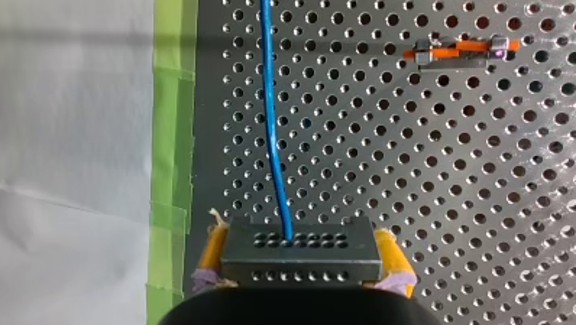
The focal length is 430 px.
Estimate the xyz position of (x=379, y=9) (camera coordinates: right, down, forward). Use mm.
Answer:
(66, -110, 316)

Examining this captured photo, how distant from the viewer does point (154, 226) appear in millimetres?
425

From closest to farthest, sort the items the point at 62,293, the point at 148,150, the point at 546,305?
the point at 546,305 → the point at 148,150 → the point at 62,293

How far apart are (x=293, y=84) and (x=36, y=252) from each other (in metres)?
0.366

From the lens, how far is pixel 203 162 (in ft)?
1.283

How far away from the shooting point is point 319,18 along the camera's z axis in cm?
33.1

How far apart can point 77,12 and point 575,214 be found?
1.449 ft

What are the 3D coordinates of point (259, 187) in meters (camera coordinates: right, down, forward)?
(-0.025, 0.022, 0.384)

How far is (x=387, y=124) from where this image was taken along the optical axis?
1.091 feet

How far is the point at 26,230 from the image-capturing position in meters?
0.504

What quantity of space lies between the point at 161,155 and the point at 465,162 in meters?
0.261

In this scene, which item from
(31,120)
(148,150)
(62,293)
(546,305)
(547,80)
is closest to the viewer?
(547,80)

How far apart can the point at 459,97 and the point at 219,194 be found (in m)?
0.215

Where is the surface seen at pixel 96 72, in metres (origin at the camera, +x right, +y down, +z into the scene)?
(-0.178, -0.083, 0.413)

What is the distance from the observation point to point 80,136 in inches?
17.33

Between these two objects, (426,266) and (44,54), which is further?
(44,54)

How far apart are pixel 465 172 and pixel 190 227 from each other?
248 millimetres

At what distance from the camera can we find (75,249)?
1.554ft

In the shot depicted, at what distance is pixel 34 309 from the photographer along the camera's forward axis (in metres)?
0.517

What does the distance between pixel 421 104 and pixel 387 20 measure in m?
0.065

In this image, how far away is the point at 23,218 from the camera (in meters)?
0.503

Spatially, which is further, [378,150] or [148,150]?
[148,150]
